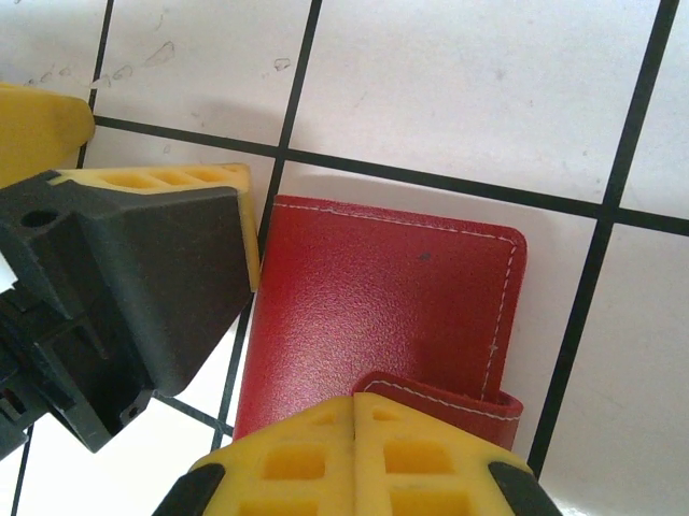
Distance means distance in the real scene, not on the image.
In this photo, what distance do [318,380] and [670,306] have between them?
0.090 meters

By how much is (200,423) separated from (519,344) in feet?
0.380

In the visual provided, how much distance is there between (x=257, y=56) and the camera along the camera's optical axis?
150 millimetres

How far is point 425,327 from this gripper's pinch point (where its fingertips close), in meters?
0.027

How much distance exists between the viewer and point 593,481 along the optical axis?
109 mm

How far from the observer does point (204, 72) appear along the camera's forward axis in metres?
0.159

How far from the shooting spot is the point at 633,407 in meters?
0.106

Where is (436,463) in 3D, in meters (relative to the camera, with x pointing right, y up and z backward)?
(0.016, -0.034, -0.071)

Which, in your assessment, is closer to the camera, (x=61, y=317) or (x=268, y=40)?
(x=61, y=317)

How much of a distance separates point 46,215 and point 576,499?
0.140 metres

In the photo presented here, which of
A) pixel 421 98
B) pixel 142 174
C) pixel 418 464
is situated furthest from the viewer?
pixel 421 98

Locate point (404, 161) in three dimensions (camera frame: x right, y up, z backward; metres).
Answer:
(0.018, 0.031, -0.129)

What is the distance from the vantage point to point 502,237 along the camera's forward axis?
0.316 feet

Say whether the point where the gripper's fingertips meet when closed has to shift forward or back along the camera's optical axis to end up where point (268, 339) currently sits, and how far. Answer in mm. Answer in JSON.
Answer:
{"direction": "forward", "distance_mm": 27}

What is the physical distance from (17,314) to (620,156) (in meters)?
0.144

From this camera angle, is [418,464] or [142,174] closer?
[418,464]

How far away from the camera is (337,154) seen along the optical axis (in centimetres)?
13.8

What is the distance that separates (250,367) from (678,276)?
0.378ft

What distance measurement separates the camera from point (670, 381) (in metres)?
0.103

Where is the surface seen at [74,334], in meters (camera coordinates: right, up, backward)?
(-0.056, -0.015, -0.087)

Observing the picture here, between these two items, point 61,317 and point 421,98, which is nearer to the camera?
point 61,317

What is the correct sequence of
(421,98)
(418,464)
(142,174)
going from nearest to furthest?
(418,464), (142,174), (421,98)

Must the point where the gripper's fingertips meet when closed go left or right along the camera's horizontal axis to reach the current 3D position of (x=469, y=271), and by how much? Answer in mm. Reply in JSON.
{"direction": "right", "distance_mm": 27}

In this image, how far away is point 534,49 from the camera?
0.380 ft

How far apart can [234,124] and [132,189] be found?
71mm

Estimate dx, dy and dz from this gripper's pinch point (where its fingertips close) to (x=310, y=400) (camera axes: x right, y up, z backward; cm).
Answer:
(-1.1, -0.3, -2.2)

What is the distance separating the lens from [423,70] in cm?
12.7
